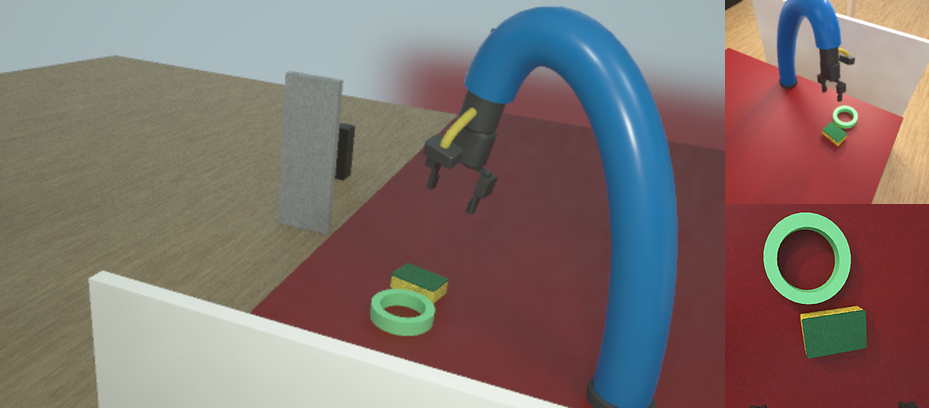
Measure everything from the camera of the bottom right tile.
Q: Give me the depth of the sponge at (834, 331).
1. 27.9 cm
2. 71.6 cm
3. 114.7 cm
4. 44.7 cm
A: 1.
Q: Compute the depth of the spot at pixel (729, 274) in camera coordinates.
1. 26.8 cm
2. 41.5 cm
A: 1.
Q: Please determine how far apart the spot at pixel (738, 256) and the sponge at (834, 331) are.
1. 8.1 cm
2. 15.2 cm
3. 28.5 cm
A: 2.
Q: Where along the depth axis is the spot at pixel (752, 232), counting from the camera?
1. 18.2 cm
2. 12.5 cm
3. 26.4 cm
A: 3.
